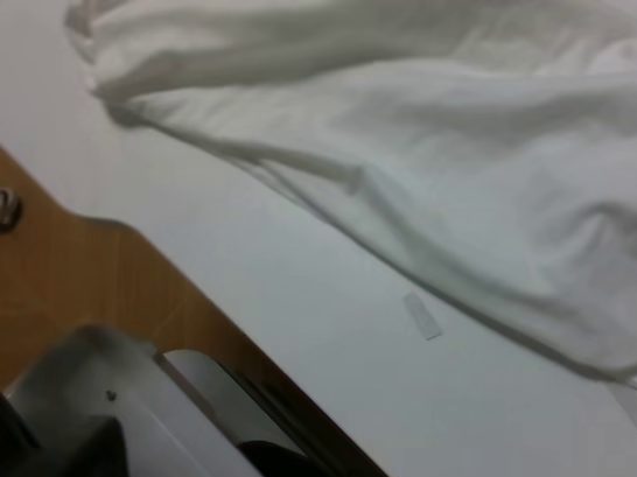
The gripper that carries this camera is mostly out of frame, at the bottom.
Operator check: the shirt at pixel (490, 152) left or right of TCP? Reply in plain English.
Right.

Report the distance the shirt at pixel (490, 152) lies ahead of the fingertips along the gripper's heading. Reply in plain English.
31.4 centimetres ahead.

